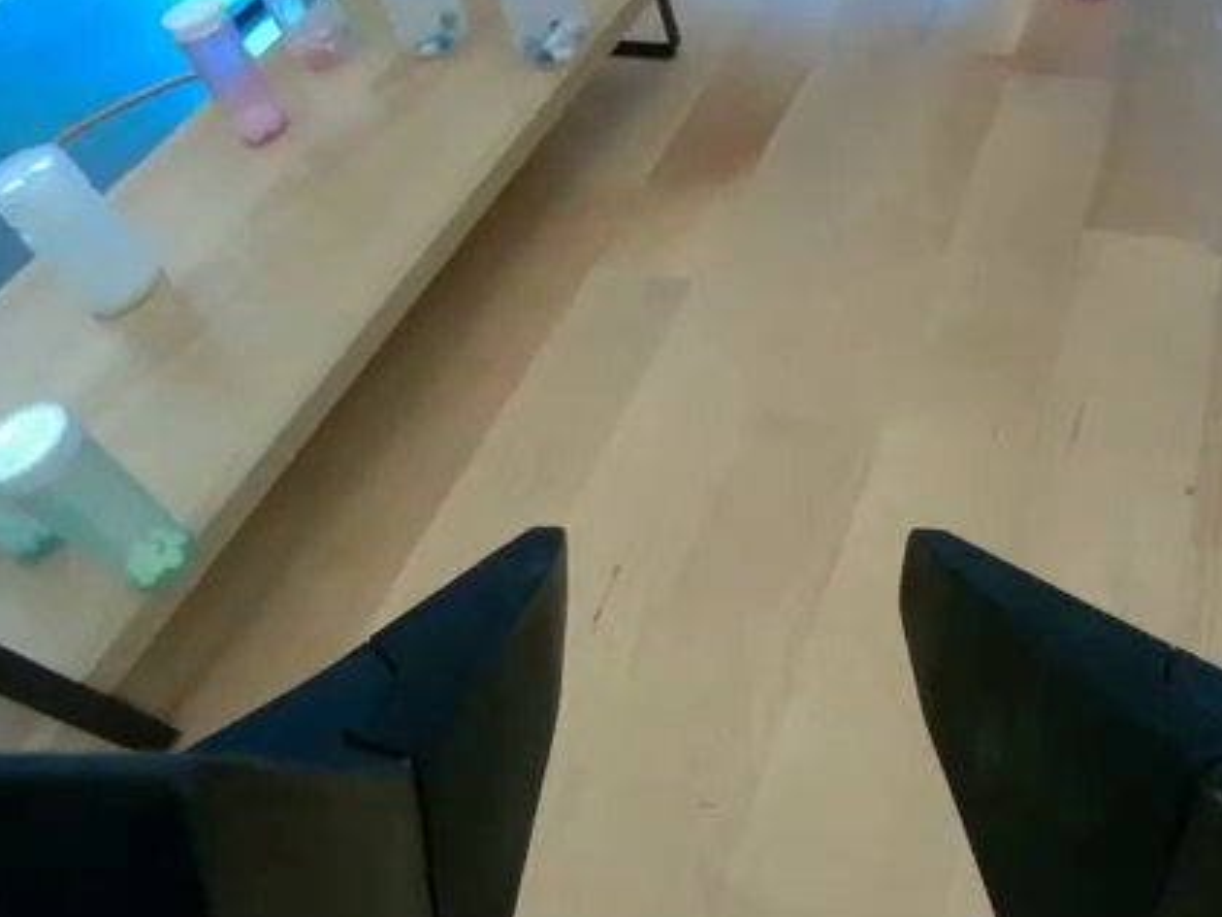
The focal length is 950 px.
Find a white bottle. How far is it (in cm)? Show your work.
Pixel: (80, 240)
Endpoints: (38, 259), (104, 202)
Apparent span = sqrt((104 - 38)**2 + (259 - 202)**2) = 87 px
Real span ~ 3.4 cm
Distance from the camera = focal length * real span / apparent span = 950 * 3.4 / 87 = 37.1 cm
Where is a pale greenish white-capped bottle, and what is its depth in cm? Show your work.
Pixel: (42, 461)
Endpoints: (63, 535), (113, 460)
Apparent span = sqrt((113 - 63)**2 + (535 - 460)**2) = 90 px
Real span ~ 2.5 cm
Distance from the camera = focal length * real span / apparent span = 950 * 2.5 / 90 = 26.4 cm
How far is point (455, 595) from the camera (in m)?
0.088
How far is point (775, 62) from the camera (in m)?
0.474
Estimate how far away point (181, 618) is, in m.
0.332
